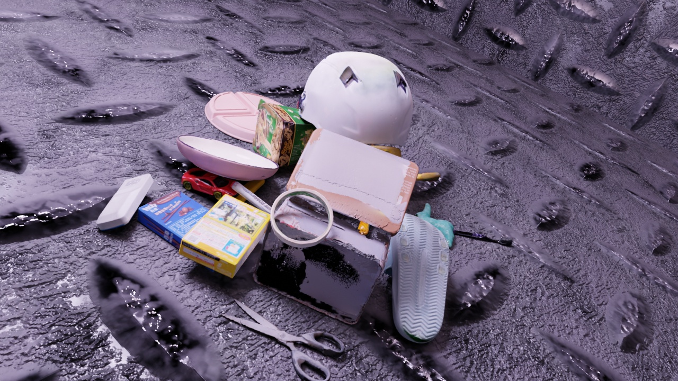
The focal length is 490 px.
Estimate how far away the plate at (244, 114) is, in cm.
115.3
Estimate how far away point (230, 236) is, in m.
0.720
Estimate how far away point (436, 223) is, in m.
0.989
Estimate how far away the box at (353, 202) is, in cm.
72.7
